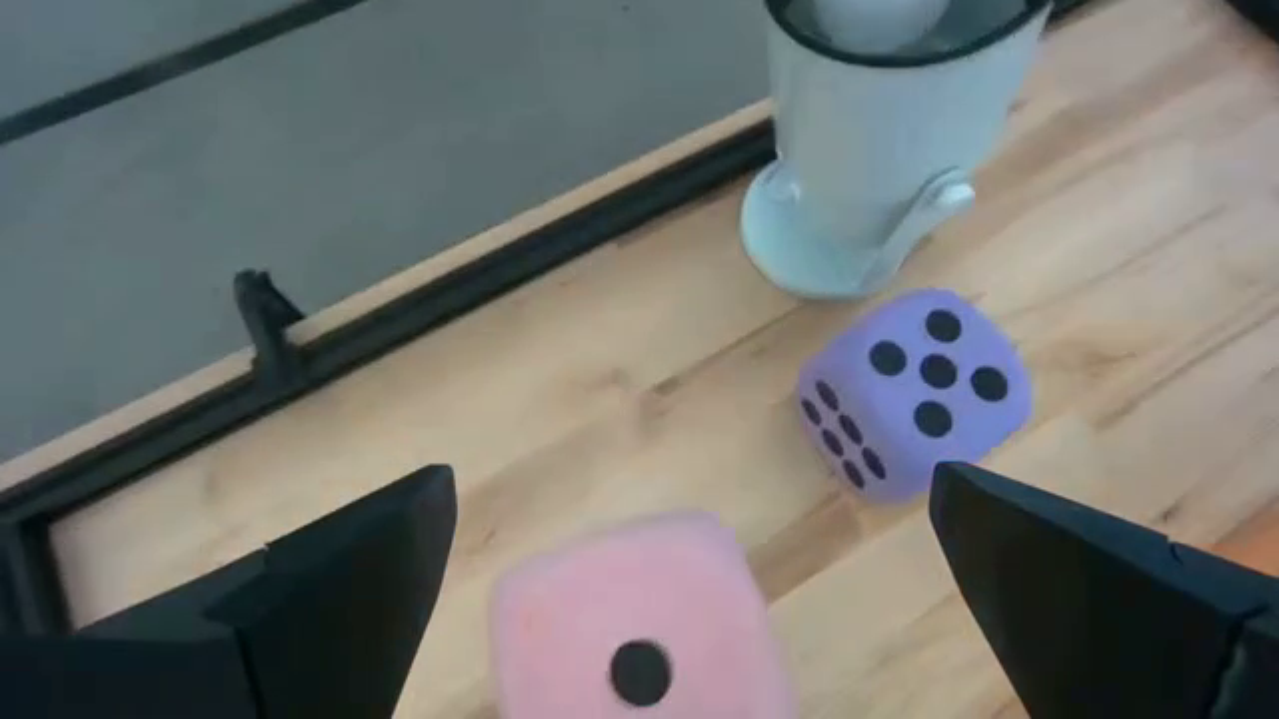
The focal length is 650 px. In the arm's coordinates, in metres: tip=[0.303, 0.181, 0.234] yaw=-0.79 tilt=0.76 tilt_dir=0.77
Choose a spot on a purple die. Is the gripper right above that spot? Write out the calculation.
Purple die: pixel (912, 396)
Where the gripper would land: (678, 547)
Error right in the picture ≈ 0.109 m
Error up in the picture ≈ 0.075 m
Picture right, in the arm's axes = (cos(yaw), sin(yaw)) = (cos(-0.79), sin(-0.79)) = (0.704, -0.710)
Picture up, in the arm's axes = (-sin(yaw), cos(yaw)) = (0.710, 0.704)
Move = error right × picture right + error up × picture up = 0.109 × (0.704, -0.710) + 0.075 × (0.710, 0.704) = (0.130, -0.025) m
New position = tip + move = (0.303, 0.181) + (0.130, -0.025) = (0.433, 0.156) m
Distance to move = √(0.130² + (-0.025)²) = 0.132 m
Lined up (within 0.02 m)? 0.132 ≥ 0.02, so no
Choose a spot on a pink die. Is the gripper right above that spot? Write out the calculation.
Pink die: pixel (632, 638)
Where the gripper would land: (678, 547)
Error right in the picture ≈ -0.013 m
Error up in the picture ≈ -0.023 m
Picture right, in the arm's axes = (cos(yaw), sin(yaw)) = (cos(-0.79), sin(-0.79)) = (0.704, -0.710)
Picture up, in the arm's axes = (-sin(yaw), cos(yaw)) = (0.710, 0.704)
Move = error right × picture right + error up × picture up = -0.013 × (0.704, -0.710) + (-0.023) × (0.710, 0.704) = (-0.025, -0.007) m
New position = tip + move = (0.303, 0.181) + (-0.025, -0.007) = (0.278, 0.174) m
Distance to move = √((-0.025)² + (-0.007)²) = 0.026 m
Lined up (within 0.02 m)? 0.026 ≥ 0.02, so no
